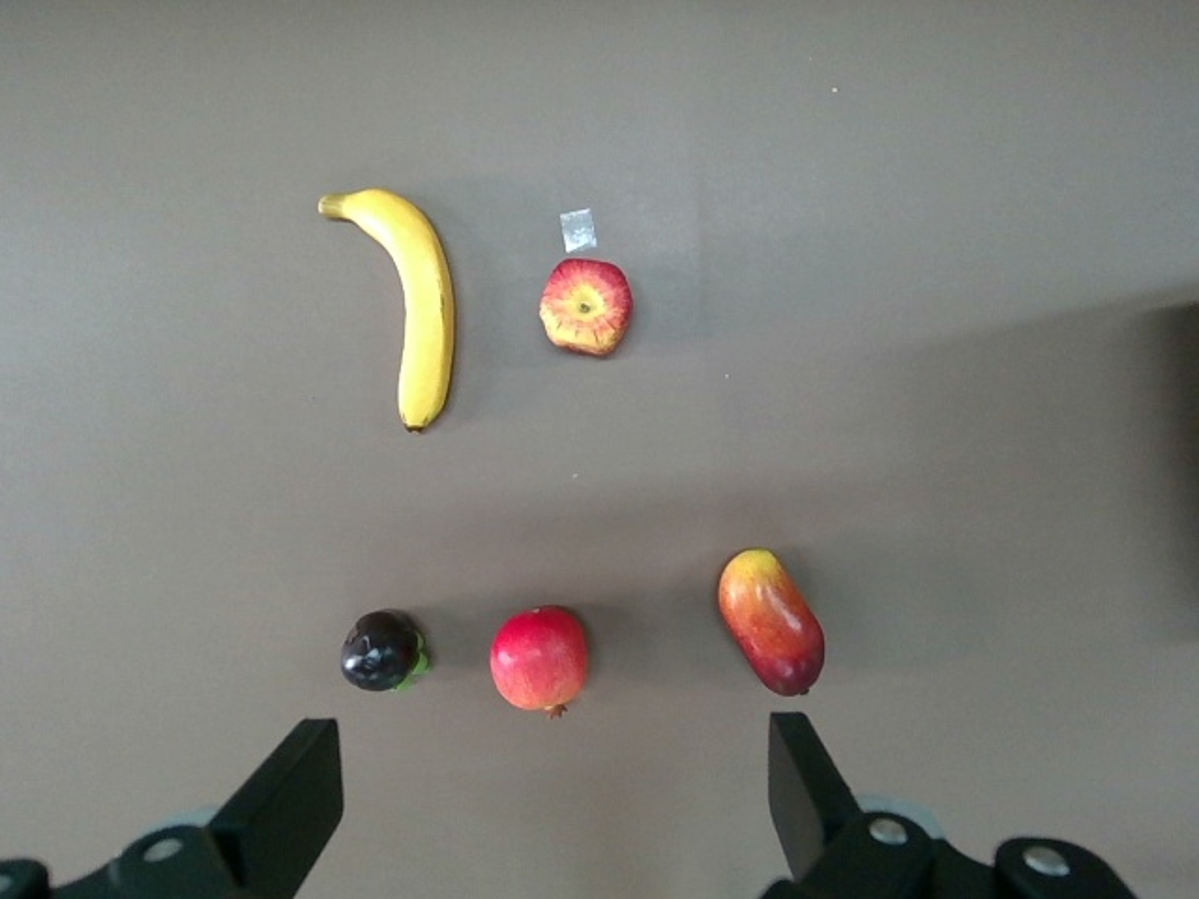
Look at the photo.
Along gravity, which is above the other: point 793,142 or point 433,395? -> point 433,395
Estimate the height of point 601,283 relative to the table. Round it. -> approx. 2 inches
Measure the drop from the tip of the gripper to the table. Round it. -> approx. 17 inches
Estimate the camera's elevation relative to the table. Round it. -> approx. 23 inches
